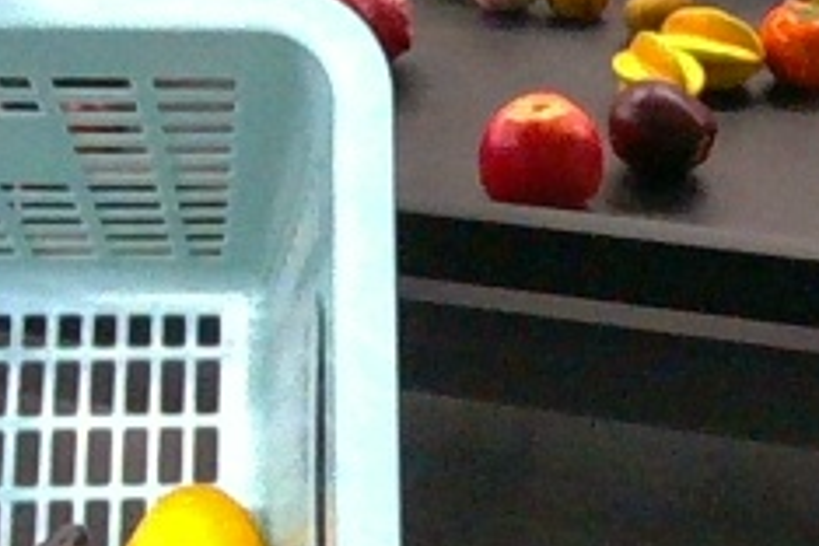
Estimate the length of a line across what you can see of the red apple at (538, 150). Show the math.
True size ≈ 9.1 cm
Edges: (481, 150), (603, 150)
Apparent size = 603 − 481 = 122 px
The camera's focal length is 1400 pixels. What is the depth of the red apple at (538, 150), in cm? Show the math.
Depth = focal length × true size ÷ apparent size = 1400 × 9.1 ÷ 122 = 104.4 cm
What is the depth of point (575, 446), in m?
0.81
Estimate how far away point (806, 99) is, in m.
1.21
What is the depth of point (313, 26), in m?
0.41
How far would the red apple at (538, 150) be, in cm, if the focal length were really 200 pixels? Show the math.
Depth = focal length × true size ÷ apparent size = 200 × 9.1 ÷ 122 = 14.9 cm
